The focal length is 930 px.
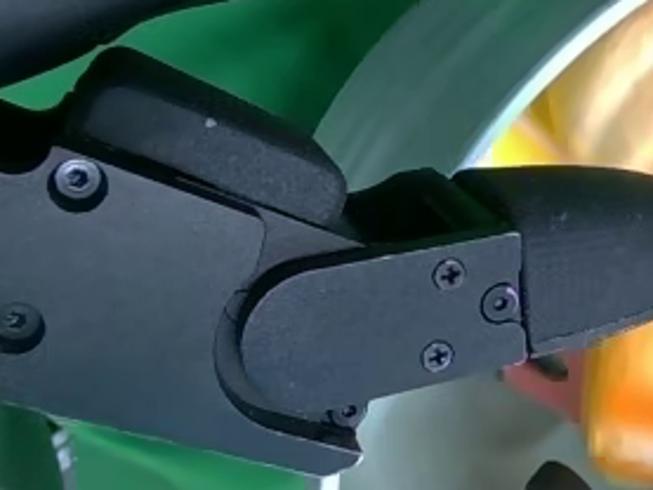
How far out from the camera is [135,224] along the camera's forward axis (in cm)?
10.2

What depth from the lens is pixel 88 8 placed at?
0.080 m

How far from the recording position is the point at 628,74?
18.2cm

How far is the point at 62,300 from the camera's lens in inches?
4.05

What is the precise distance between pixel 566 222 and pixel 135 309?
5.4 centimetres

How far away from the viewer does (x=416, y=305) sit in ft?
0.373

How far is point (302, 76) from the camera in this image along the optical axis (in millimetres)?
238

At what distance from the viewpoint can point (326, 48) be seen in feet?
0.776

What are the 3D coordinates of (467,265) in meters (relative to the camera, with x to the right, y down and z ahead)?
(0.017, 0.002, 0.114)

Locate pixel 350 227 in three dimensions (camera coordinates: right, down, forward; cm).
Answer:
(0.3, -0.2, 11.5)

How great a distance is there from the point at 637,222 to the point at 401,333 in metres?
0.038

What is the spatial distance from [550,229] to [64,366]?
59 millimetres

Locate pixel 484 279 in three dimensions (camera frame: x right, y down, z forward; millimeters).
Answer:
(20, 4, 115)

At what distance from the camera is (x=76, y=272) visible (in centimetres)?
10.2

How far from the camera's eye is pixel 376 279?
0.111 meters

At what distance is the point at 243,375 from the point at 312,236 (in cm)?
1.8
